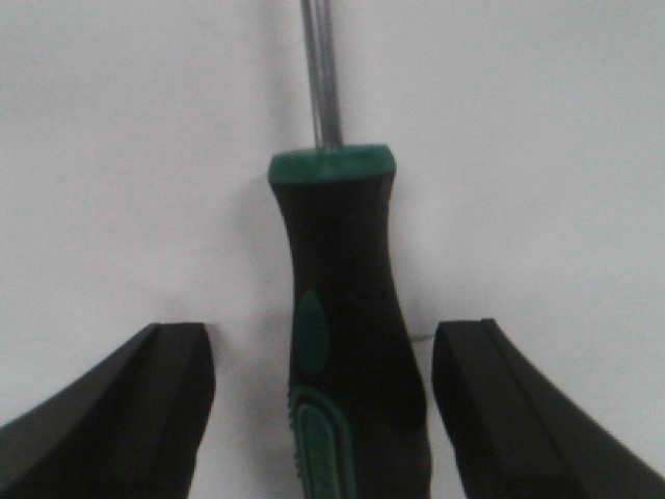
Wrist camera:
So how far away from us is the white counter at pixel (x=125, y=157) in this picture? Answer in centimeters. Leave out the unit.
Answer:
12.0
Which has the larger depth value, the point at (x=429, y=332) or the point at (x=175, y=403)?
Answer:
point at (x=429, y=332)
Depth check: which is nearer the camera, the point at (x=51, y=483) or the point at (x=443, y=23)?
Answer:
point at (x=51, y=483)
When you look at this photo, can you tell me which of the two, the point at (x=181, y=438) or the point at (x=403, y=190), is positioned farther away from the camera that took it?
Answer:
point at (x=403, y=190)
